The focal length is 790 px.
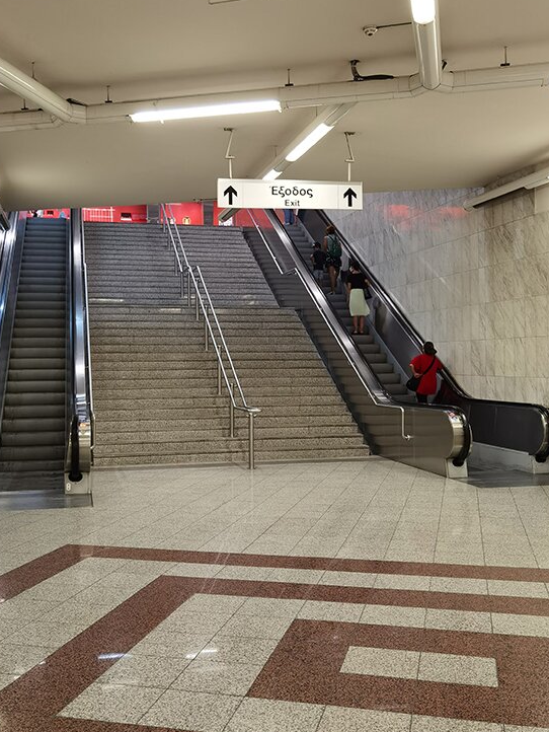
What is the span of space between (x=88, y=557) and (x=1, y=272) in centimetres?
842

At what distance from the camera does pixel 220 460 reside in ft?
35.0

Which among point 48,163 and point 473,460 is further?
point 473,460

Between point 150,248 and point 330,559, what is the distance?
1362cm

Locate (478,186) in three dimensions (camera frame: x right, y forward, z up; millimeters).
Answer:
(2936, 11435, 2591)

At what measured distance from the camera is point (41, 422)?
1089 cm

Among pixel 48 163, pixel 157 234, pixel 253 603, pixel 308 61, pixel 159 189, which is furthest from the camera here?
pixel 157 234

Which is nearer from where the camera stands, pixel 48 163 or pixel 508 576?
pixel 508 576

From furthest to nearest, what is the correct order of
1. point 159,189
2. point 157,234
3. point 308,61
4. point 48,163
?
point 157,234 > point 159,189 > point 48,163 > point 308,61

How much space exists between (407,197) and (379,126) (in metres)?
6.28

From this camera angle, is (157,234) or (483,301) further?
(157,234)

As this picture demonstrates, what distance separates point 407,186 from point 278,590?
758 cm

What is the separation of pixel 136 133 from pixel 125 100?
3.52 feet

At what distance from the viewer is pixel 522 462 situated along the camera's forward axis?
10.2 m

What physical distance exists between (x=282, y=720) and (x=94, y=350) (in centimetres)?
1008

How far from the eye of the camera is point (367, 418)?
11854mm

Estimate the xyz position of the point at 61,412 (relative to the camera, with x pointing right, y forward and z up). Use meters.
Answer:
(-3.02, 11.17, -0.65)

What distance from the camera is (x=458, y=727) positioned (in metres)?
3.07

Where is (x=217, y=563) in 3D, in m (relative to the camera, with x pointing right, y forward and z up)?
(-0.40, 5.54, -1.37)

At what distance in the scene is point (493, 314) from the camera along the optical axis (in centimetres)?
1141

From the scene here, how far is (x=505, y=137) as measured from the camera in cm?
867

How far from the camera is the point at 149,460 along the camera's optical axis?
10.4 meters

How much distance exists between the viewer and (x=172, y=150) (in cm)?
885
